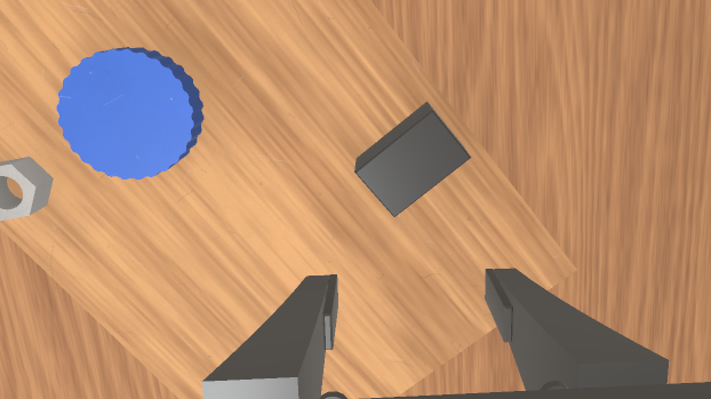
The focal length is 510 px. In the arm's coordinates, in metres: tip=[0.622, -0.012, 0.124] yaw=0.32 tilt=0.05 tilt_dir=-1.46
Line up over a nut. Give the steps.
Nut: at (2, 197)
Spot straight below the gripper: (397, 184)
Gap right in the image ≈ -0.190 m
Gap up in the image ≈ -0.008 m
Image right, in the arm's axes = (cos(yaw), sin(yaw)) = (cos(0.32), sin(0.32)) = (0.949, 0.315)
Image up, in the arm's axes = (-sin(yaw), cos(yaw)) = (-0.315, 0.949)
Move = gap right × image right + gap up × image up = -0.190 × (0.949, 0.315) + (-0.008) × (-0.315, 0.949) = (-0.178, -0.067) m
Target = tip + move = (0.622, -0.012) + (-0.178, -0.067) = (0.444, -0.079) m
Length of the move = √((-0.178)² + (-0.067)²) = 0.190 m
Lined up before the move (within 0.02 m)? 0.190 ≥ 0.02, so no
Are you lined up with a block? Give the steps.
Block: at (410, 159)
Spot straight below the gripper: (397, 184)
Gap right in the image ≈ 0.006 m
Gap up in the image ≈ 0.012 m
Image right, in the arm's axes = (cos(yaw), sin(yaw)) = (cos(0.32), sin(0.32)) = (0.949, 0.315)
Image up, in the arm's axes = (-sin(yaw), cos(yaw)) = (-0.315, 0.949)
Move = gap right × image right + gap up × image up = 0.006 × (0.949, 0.315) + 0.012 × (-0.315, 0.949) = (0.002, 0.013) m
Target = tip + move = (0.622, -0.012) + (0.002, 0.013) = (0.624, 0.001) m
Length of the move = √(0.002² + 0.013²) = 0.013 m
Lined up (within 0.02 m)? 0.013 < 0.02, so yes
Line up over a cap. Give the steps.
Cap: at (129, 112)
Spot straight below the gripper: (397, 184)
Gap right in the image ≈ -0.121 m
Gap up in the image ≈ 0.034 m
Image right, in the arm's axes = (cos(yaw), sin(yaw)) = (cos(0.32), sin(0.32)) = (0.949, 0.315)
Image up, in the arm's axes = (-sin(yaw), cos(yaw)) = (-0.315, 0.949)
Move = gap right × image right + gap up × image up = -0.121 × (0.949, 0.315) + 0.034 × (-0.315, 0.949) = (-0.126, -0.006) m
Target = tip + move = (0.622, -0.012) + (-0.126, -0.006) = (0.496, -0.018) m
Length of the move = √((-0.126)² + (-0.006)²) = 0.126 m
Lined up before the move (within 0.02 m)? 0.126 ≥ 0.02, so no
